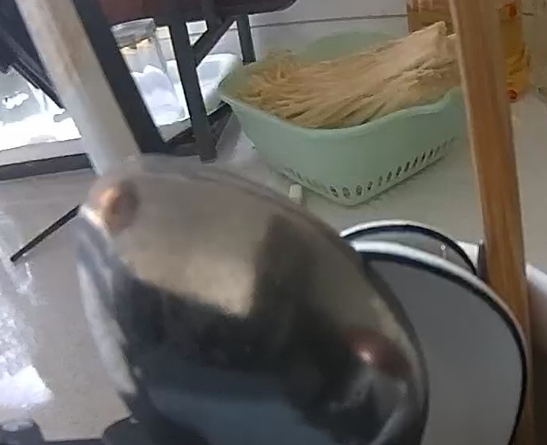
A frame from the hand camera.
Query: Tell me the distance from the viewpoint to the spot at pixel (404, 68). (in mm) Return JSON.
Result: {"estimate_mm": 295}
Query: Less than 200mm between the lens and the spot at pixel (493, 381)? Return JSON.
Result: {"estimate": true}
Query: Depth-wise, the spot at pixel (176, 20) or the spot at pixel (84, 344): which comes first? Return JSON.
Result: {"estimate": "spot at pixel (84, 344)"}
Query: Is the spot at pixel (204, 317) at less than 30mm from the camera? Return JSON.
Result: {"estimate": false}
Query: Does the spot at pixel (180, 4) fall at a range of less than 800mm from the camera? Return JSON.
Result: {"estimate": true}
